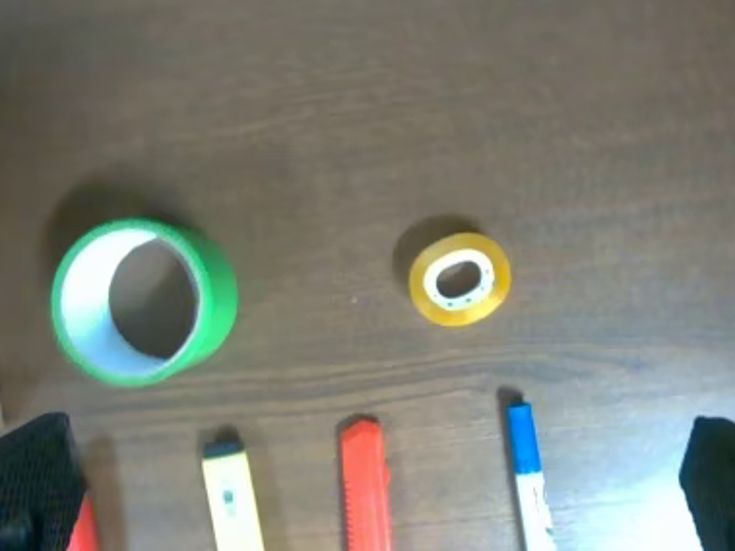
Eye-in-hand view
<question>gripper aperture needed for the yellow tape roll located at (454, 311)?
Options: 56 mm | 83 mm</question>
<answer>56 mm</answer>
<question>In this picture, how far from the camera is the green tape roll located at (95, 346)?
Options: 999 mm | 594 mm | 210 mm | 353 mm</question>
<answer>353 mm</answer>
